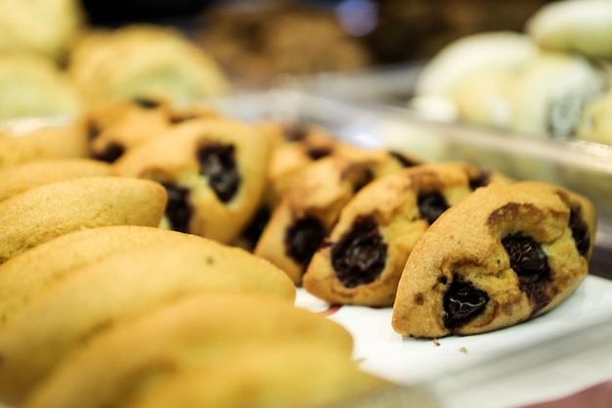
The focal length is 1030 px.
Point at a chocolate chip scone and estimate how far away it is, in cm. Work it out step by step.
Pixel: (386, 231)
Edge pixels: (316, 295), (460, 162)
Size in the image = √((460 − 316)² + (295 − 162)²) = 196 px
True size ≈ 7.3 cm
Depth = focal length × true size / size in the image = 1030 × 7.3 / 196 = 38.4 cm
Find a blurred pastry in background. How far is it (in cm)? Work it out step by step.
Pixel: (143, 66)
Edge pixels: (70, 60), (223, 73)
Size in the image = √((223 − 70)² + (73 − 60)²) = 154 px
True size ≈ 9.8 cm
Depth = focal length × true size / size in the image = 1030 × 9.8 / 154 = 65.5 cm
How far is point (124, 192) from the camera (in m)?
0.362
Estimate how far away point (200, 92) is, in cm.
65.8
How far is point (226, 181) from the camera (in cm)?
42.4
